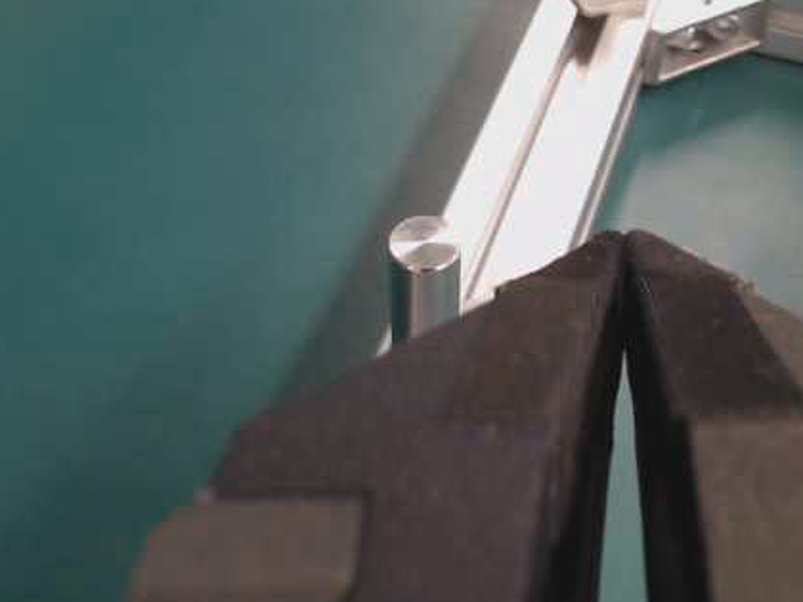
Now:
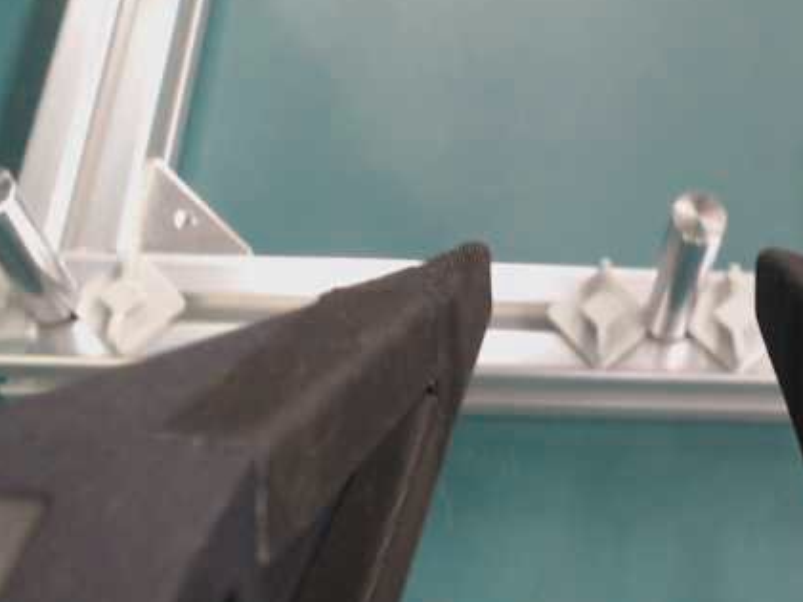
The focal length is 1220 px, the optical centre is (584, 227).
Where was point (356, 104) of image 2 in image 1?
out of view
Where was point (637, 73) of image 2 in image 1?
out of view
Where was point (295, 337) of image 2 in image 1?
on the gripper
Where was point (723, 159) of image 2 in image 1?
out of view
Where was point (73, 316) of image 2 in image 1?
out of view
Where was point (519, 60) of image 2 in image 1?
out of view
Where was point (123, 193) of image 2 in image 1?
out of view
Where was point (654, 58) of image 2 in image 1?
out of view
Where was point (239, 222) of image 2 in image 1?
out of view
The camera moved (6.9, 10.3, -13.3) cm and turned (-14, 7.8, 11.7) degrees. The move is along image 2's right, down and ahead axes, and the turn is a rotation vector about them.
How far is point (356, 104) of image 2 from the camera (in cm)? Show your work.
In image 1: out of view, so can't triangulate
Depth by eye ≈ 36.1 cm
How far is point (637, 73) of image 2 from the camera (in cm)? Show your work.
In image 1: out of view, so can't triangulate
Depth by eye ≈ 37.4 cm
